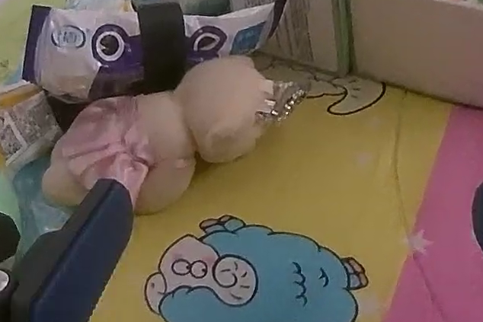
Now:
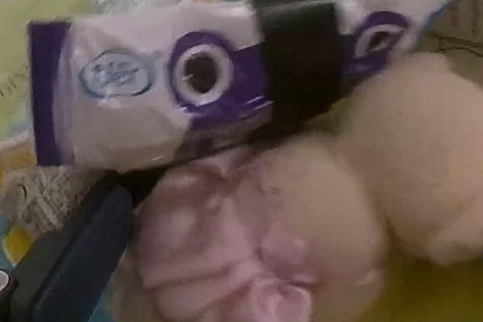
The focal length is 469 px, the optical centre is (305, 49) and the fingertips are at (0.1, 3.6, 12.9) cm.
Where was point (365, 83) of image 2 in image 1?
[196, 65]
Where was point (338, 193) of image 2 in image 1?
[168, 115]
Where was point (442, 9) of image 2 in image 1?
[249, 30]
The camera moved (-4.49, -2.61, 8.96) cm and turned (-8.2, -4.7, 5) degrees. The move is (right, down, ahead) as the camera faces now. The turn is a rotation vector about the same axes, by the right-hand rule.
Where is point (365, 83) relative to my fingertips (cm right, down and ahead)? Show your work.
Same point in image 1: (196, 65)
Lens distortion: small
Without the rotation = (196, 65) rotated by (8.2, 4.7, -5) degrees = (234, 6)
Shift in x = 234 - 365 = -131 px
Pixels from centre = 234 - 305 = -71 px
Depth = (focal length * move right - pixels from centre * move ahead) / shift = (469 * (-4.49) - (-71) * 8.96) / (-131) = (-2105.81 - (-636.16)) / (-131) = -1469.65 / (-131) = 11.2 cm
Right of the camera = (x - centre x) * depth / focal length = (365 - 305) * 11.2 / 469 = 1.4 cm
Down from the camera = (y - centre y) * depth / focal length = (83 - 49) * 11.2 / 469 = 0.8 cm
From the fingertips = (right, down, depth) - fingertips = (1.4, 0.8, 11.2) - (0.1, 3.6, 12.9) = (1.3, -2.8, -1.7) cm
Between the fingers? no
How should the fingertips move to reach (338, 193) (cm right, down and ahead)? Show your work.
Same point in image 1: (168, 115)
Lens distortion: small
Without the rotation = (168, 115) rotated by (8.2, 4.7, -5) degrees = (213, 57)
Shift in y = 57 - 193 = -136 px
Pixels from centre = 57 - 49 = 8 px
Depth = (focal length * move down - pixels from centre * move ahead) / shift = (469 * (-2.61) - 8 * 8.96) / (-136) = (-1224.09 - 71.68) / (-136) = -1295.77 / (-136) = 9.5 cm
Right of the camera = (x - centre x) * depth / focal length = (338 - 305) * 9.5 / 469 = 0.7 cm
Down from the camera = (y - centre y) * depth / focal length = (193 - 49) * 9.5 / 469 = 2.9 cm
From the fingertips = (right, down, depth) - fingertips = (0.7, 2.9, 9.5) - (0.1, 3.6, 12.9) = (0.6, -0.7, -3.4) cm
Between the fingers? maybe
